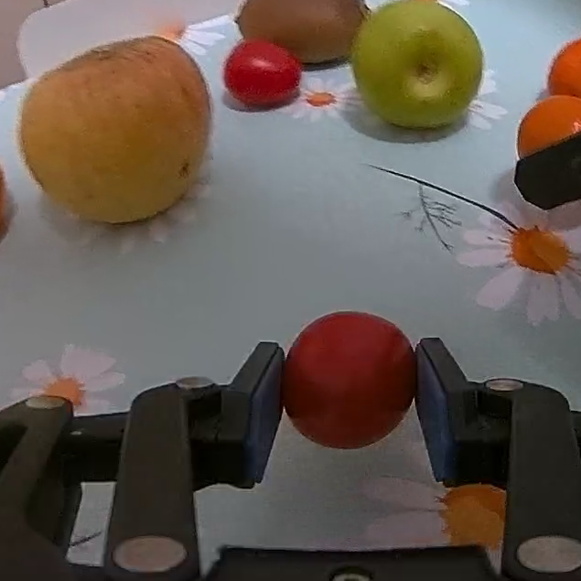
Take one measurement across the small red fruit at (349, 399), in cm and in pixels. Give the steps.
Physical span ≈ 3.1 cm
Edges: (349, 311), (349, 449)
Apparent span = 449 - 311 = 138 px
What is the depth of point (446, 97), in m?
0.256
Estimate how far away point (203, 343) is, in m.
0.204
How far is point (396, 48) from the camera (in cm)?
25.1
